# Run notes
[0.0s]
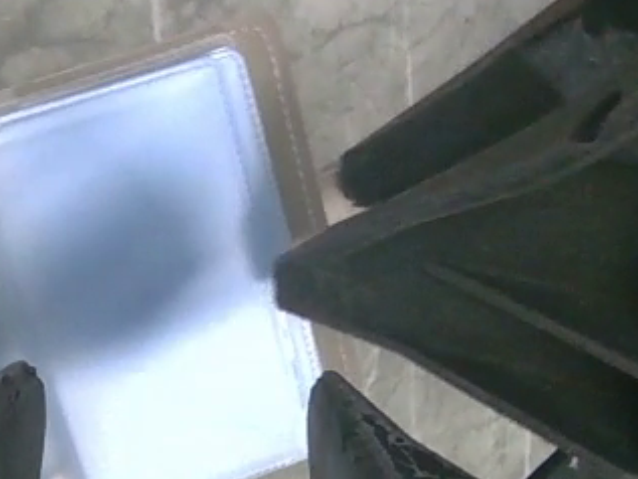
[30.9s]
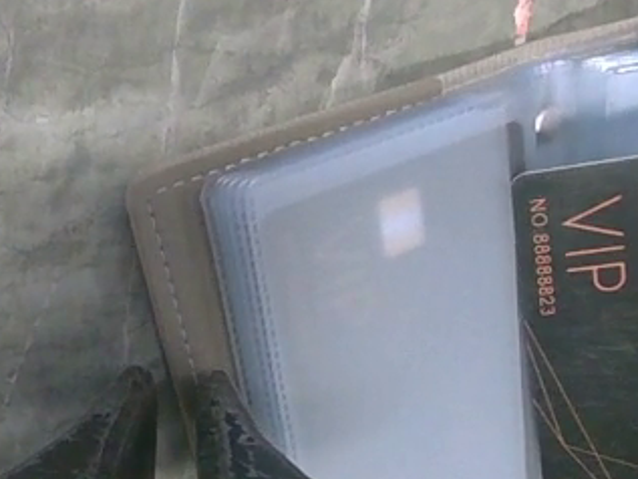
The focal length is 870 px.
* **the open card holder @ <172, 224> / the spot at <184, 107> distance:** 2 centimetres
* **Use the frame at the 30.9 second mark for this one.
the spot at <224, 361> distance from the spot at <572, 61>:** 8 centimetres
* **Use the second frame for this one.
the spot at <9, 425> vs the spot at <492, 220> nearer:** the spot at <9, 425>
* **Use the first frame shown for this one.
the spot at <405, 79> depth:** 25 centimetres
